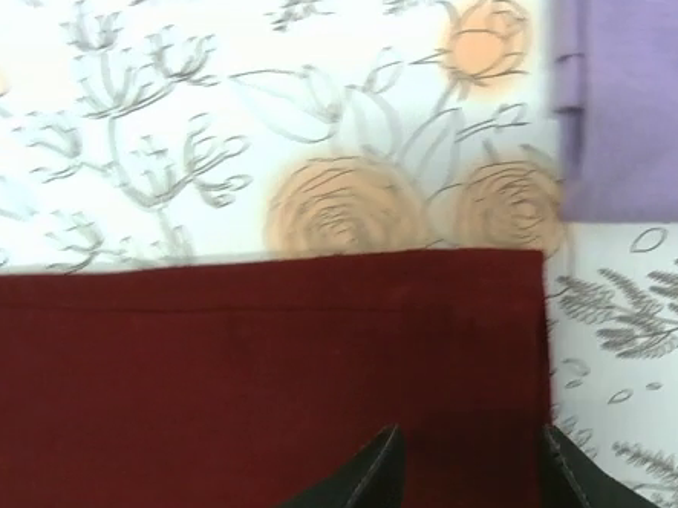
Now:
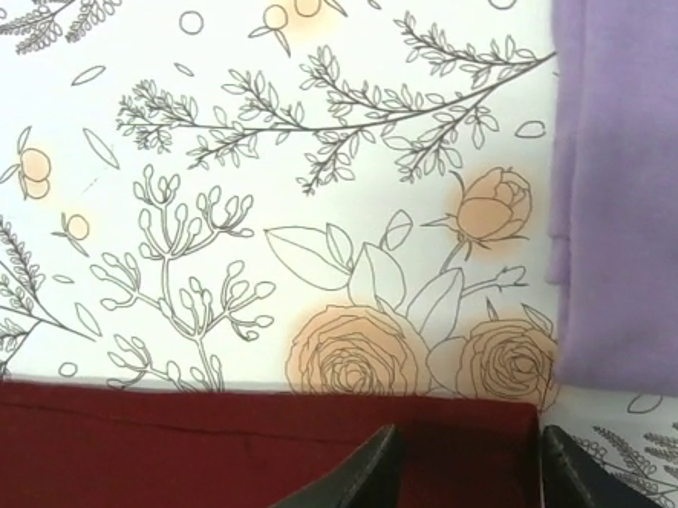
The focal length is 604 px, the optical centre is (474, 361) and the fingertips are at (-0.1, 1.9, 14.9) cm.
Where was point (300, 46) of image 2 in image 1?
out of view
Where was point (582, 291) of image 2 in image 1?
[594, 118]
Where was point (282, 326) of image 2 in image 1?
[258, 187]
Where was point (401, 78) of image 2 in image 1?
out of view
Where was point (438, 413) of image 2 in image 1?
[440, 268]
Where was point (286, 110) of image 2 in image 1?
out of view
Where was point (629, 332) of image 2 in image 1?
[641, 159]
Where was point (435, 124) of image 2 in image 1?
out of view
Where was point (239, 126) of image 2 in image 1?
out of view
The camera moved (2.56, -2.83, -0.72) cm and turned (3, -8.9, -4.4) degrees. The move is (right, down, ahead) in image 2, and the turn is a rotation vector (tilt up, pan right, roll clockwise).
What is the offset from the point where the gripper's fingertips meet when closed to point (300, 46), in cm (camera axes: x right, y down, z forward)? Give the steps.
Match in image 1: out of view, so can't triangulate
Estimated depth ≈ 14.8 cm
Right of the camera = (x − centre x) × depth ÷ focal length = (300 − 474) × 14.8 ÷ 604 = -4.3 cm
Down from the camera = (y − centre y) × depth ÷ focal length = (46 − 361) × 14.8 ÷ 604 = -7.7 cm
From the fingertips = (right, down, depth) − fingertips = (-4.3, -7.7, 14.8) − (-0.1, 1.9, 14.9) = (-4.2, -9.6, -0.1) cm
Between the fingers? no
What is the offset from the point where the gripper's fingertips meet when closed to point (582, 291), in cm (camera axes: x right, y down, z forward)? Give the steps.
Match in image 1: (594, 118)
Lens distortion: small
Corrected for the turn = (594, 118) rotated by (-3, 8.9, 4.4) degrees = (710, 157)
Shift in y = 157 − 291 = -134 px
Pixels from centre = 157 − 361 = -204 px
Depth = (focal length × move down − pixels from centre × move ahead) ÷ shift = (604 × (-2.83) − (-204) × (-0.72)) ÷ (-134) = (-1709.32 − 146.88) ÷ (-134) = -1856.2 ÷ (-134) = 13.9 cm
Right of the camera = (x − centre x) × depth ÷ focal length = (582 − 474) × 13.9 ÷ 604 = 2.5 cm
Down from the camera = (y − centre y) × depth ÷ focal length = (291 − 361) × 13.9 ÷ 604 = -1.6 cm
From the fingertips = (right, down, depth) − fingertips = (2.5, -1.6, 13.9) − (-0.1, 1.9, 14.9) = (2.6, -3.5, -1.0) cm
Between the fingers? no
